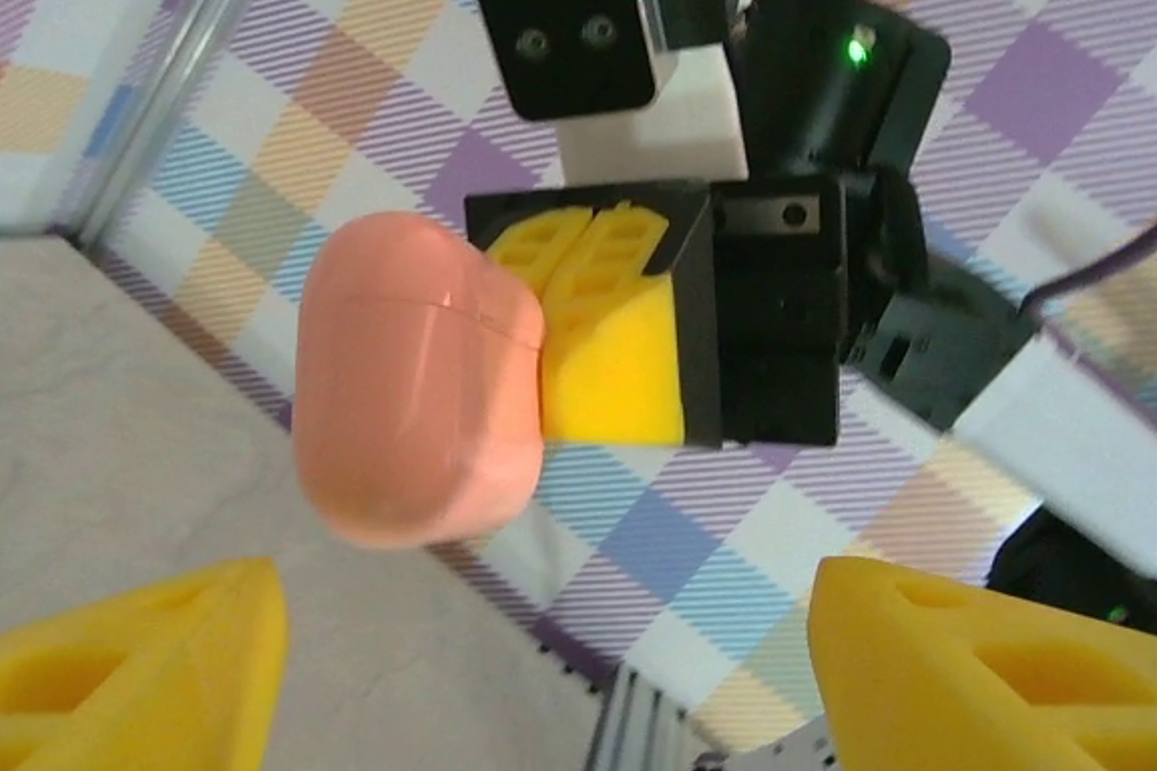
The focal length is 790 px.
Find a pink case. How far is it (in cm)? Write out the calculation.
Pixel: (420, 334)
Edges: (416, 545), (421, 218)
Span in the image = √((421 - 416)² + (545 - 218)²) = 327 px
True span ≈ 4.3 cm
Depth = focal length · true span / span in the image = 790 · 4.3 / 327 = 10.4 cm
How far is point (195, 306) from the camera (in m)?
0.868
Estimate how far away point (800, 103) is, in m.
0.250
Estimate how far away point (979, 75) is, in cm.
65.6
